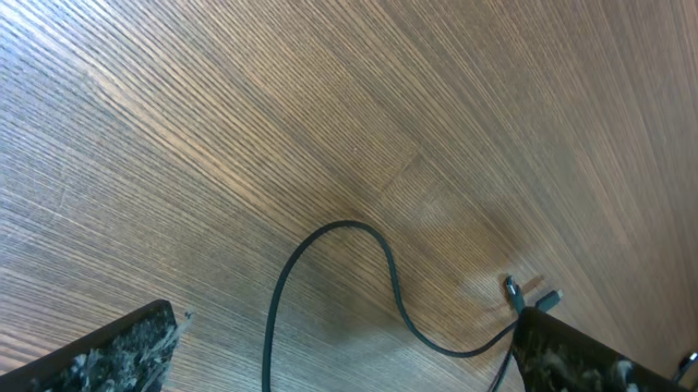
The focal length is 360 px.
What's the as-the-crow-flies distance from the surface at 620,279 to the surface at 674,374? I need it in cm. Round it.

Looks like 32 cm.

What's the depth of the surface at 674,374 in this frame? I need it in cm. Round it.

It's 56 cm away.

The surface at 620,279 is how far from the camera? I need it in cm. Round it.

I'd estimate 40 cm.

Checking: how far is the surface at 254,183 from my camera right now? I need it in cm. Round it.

Somewhere near 21 cm.

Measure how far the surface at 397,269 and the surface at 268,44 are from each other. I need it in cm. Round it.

Somewhere around 18 cm.

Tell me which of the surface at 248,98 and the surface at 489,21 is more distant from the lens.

The surface at 489,21 sits farther back.

